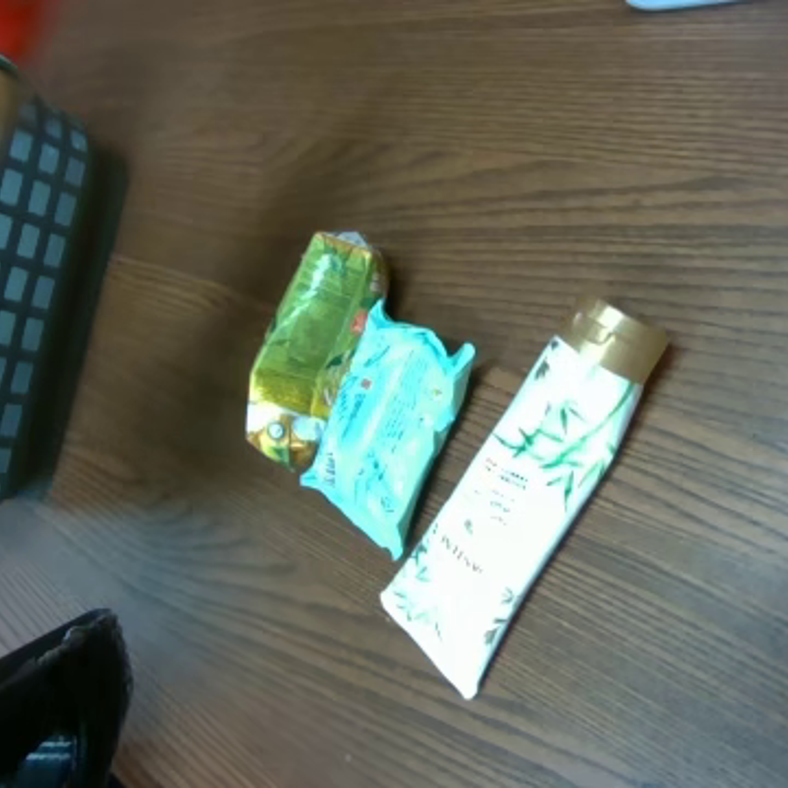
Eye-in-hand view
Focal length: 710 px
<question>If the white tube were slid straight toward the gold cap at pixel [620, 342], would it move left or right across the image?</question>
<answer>right</answer>
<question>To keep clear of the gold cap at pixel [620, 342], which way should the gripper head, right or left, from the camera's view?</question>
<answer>left</answer>
